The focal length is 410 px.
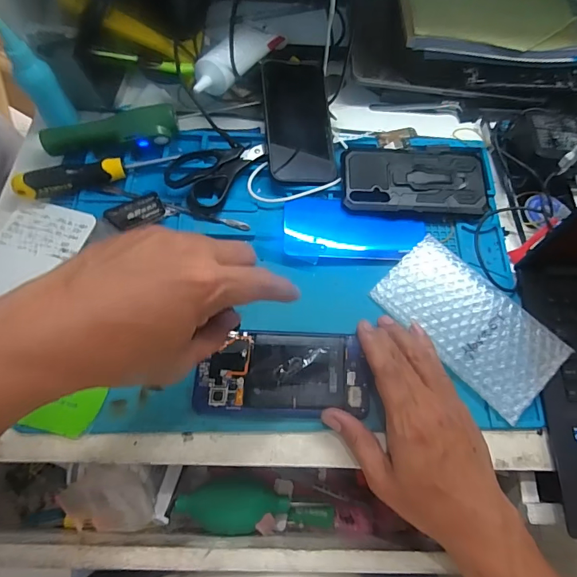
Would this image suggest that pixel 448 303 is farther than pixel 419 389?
Yes

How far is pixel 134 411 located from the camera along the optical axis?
0.371 meters

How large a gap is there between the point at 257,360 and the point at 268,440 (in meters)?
0.068

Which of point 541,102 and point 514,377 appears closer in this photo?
point 514,377

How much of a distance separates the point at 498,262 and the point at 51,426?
1.454ft

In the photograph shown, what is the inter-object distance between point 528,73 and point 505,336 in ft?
1.115

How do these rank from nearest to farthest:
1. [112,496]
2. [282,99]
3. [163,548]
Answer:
1. [163,548]
2. [112,496]
3. [282,99]

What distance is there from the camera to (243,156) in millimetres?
450

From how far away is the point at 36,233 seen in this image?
0.432 metres

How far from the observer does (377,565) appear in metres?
0.341

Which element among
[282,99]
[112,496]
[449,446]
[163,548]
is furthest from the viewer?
[282,99]

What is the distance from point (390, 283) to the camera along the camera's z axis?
0.399 m

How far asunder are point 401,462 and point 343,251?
0.657ft

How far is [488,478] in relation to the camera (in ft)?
1.031

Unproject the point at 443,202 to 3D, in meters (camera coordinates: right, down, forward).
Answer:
(0.165, -0.091, 0.419)

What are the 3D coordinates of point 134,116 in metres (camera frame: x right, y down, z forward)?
(-0.160, -0.183, 0.442)

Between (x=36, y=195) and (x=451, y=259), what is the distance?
1.370 ft

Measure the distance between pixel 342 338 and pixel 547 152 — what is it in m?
0.278

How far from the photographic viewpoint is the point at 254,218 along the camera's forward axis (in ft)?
1.413

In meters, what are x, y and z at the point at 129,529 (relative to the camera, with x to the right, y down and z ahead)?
(-0.141, 0.217, 0.398)

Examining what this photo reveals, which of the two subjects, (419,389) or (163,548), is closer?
(419,389)

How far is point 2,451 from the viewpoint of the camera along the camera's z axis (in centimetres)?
36.0

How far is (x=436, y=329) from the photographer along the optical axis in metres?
0.378
